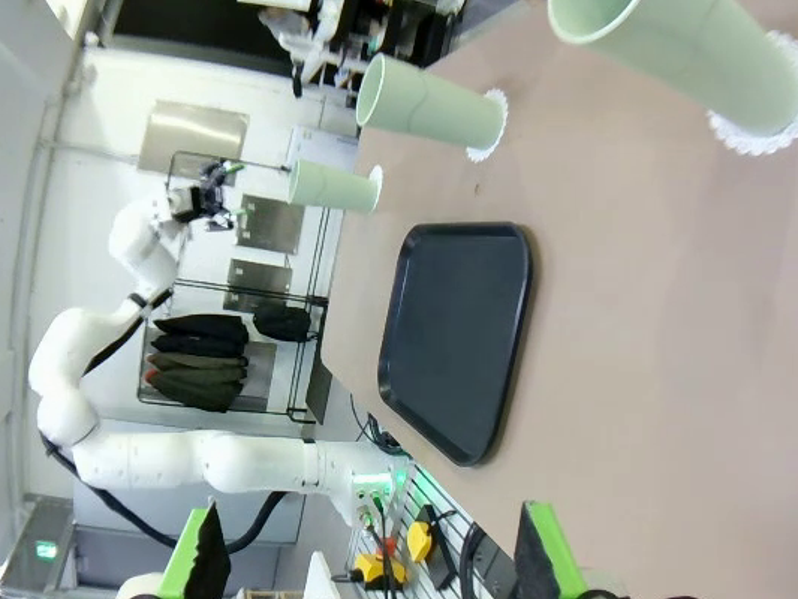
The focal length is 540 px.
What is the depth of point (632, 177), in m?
0.381
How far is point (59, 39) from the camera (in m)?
2.972
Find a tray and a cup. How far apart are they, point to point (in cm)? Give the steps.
Tray: at (463, 274), depth ≈ 63.9 cm
Cup: at (403, 99), depth ≈ 53.3 cm
Difference across the image ≈ 19.3 cm
Depth difference = 63.9 − 53.3 = 10.6 cm
Total distance = √(difference across the image² + depth difference²) = √(19.3² + 10.6²) = 22.0 cm
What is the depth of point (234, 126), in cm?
392.9
